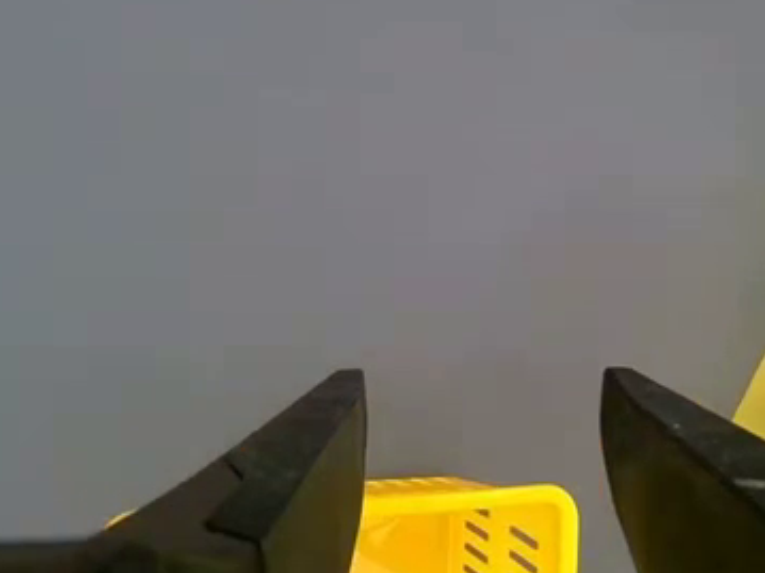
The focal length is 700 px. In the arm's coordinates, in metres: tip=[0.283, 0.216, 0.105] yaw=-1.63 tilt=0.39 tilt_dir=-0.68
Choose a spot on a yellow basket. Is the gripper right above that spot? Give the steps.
Yellow basket: at (467, 544)
Spot straight below the gripper: (379, 325)
Offset right in the picture ≈ 0.026 m
Offset up in the picture ≈ -0.069 m
Picture right, in the arm's axes = (cos(yaw), sin(yaw)) = (cos(-1.63), sin(-1.63)) = (-0.059, -0.998)
Picture up, in the arm's axes = (-sin(yaw), cos(yaw)) = (0.998, -0.059)
Move = offset right × picture right + offset up × picture up = 0.026 × (-0.059, -0.998) + (-0.069) × (0.998, -0.059) = (-0.070, -0.022) m
Target = tip + move = (0.283, 0.216) + (-0.070, -0.022) = (0.213, 0.194) m
Length of the move = √((-0.070)² + (-0.022)²) = 0.073 m
Lined up (within 0.02 m)? 0.073 ≥ 0.02, so no
